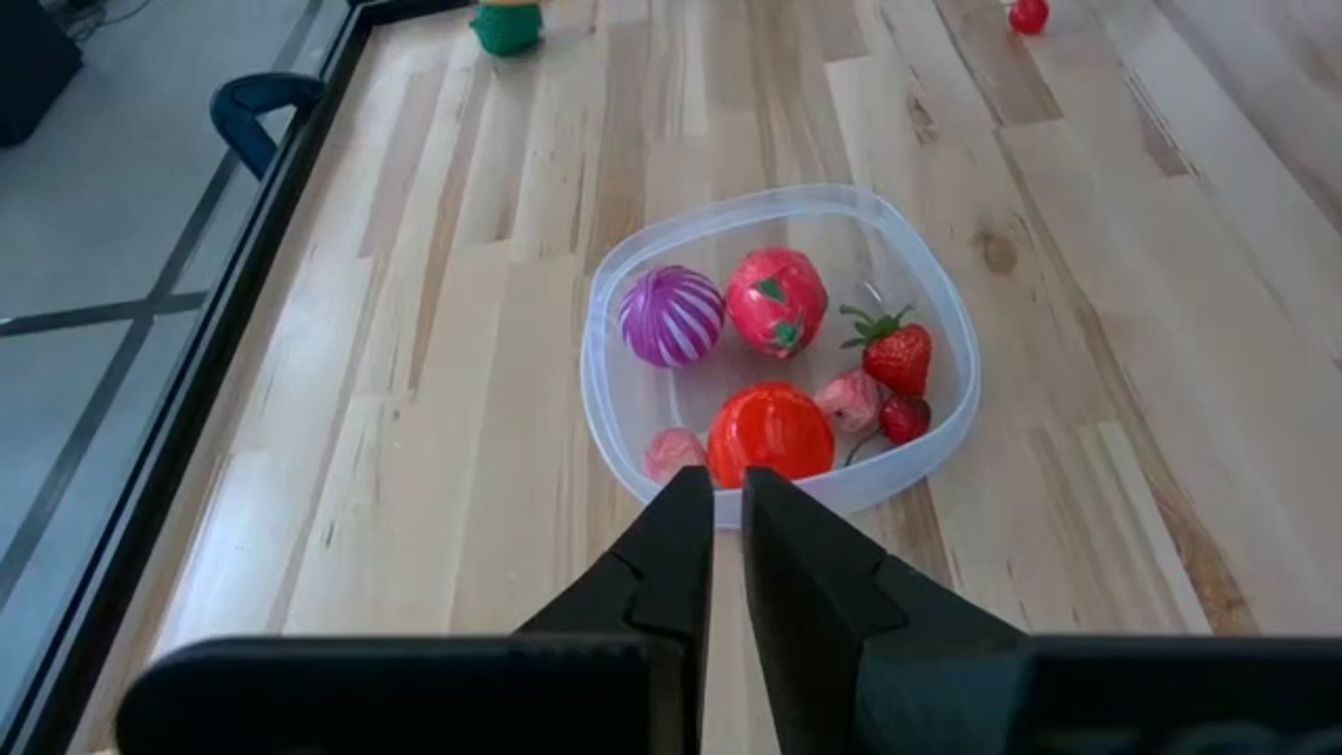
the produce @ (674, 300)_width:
50 millimetres
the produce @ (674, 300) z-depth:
318 millimetres
